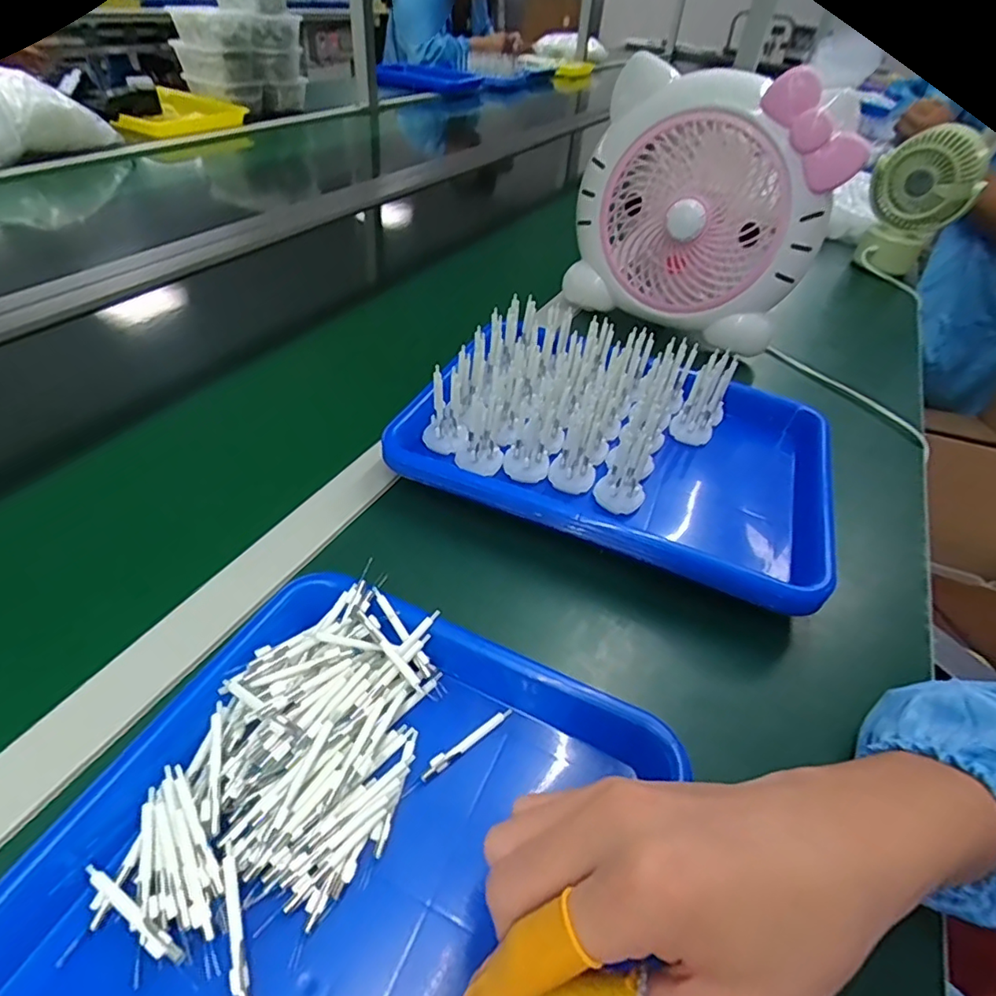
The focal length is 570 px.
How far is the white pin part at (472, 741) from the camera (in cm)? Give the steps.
Endpoints: (421, 779), (510, 709)
Physical size ≈ 6.0 cm
Size in the image = sqrt((510 - 421)^2 + (779 - 709)^2) = 113 px
Distance from the camera = focal length * physical size / size in the image = 570 * 6.0 / 113 = 30.3 cm
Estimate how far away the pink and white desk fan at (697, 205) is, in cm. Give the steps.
Endpoints: (804, 65), (720, 350)
Physical size ≈ 31.0 cm
Size in the image = sqrt((804 - 720)^2 + (350 - 65)^2) = 297 px
Distance from the camera = focal length * physical size / size in the image = 570 * 31.0 / 297 = 59.5 cm
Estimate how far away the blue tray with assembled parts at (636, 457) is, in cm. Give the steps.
Endpoints: (391, 422), (836, 585)
Physical size ≈ 38.0 cm
Size in the image = sqrt((836 - 391)^2 + (585 - 422)^2) = 474 px
Distance from the camera = focal length * physical size / size in the image = 570 * 38.0 / 474 = 45.7 cm
